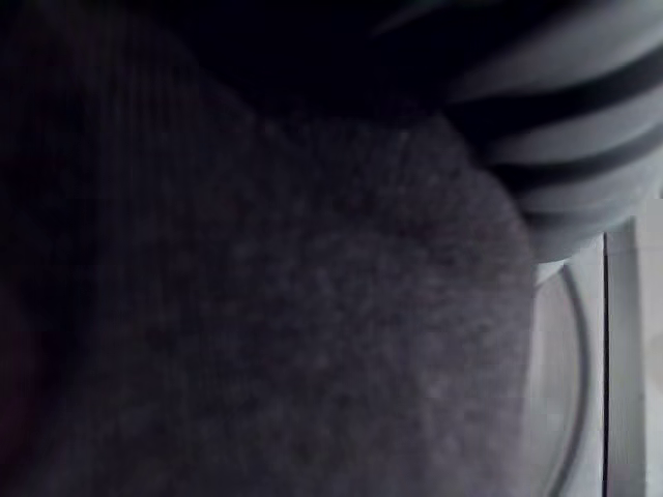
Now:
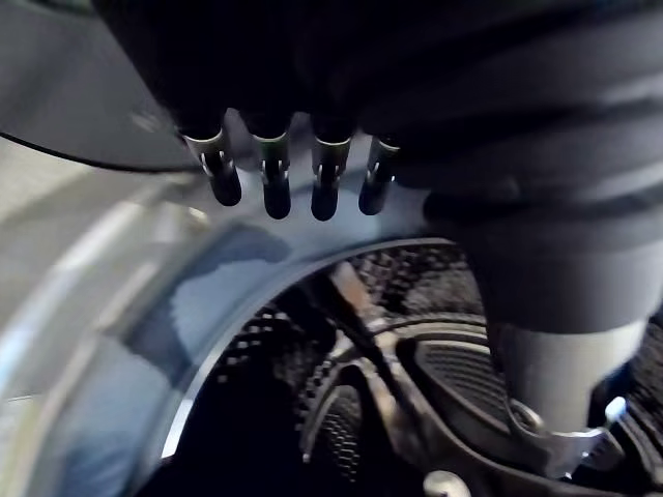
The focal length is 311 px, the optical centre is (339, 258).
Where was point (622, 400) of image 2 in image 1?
moved
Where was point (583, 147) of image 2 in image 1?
moved
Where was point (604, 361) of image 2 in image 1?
moved
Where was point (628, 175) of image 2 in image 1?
moved
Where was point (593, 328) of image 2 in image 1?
moved
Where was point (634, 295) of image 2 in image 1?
moved
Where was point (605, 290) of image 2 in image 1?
moved
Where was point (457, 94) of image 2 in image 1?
on the gripper
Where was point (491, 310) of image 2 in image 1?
on the gripper
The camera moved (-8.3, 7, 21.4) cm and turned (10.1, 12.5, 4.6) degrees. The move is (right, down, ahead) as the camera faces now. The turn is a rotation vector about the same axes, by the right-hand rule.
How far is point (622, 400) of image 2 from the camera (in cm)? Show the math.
Same point in image 1: it moved, so can't triangulate
Depth ≈ 6.7 cm
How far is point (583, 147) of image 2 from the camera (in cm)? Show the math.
Same point in image 1: it moved, so can't triangulate
Depth ≈ 5.3 cm
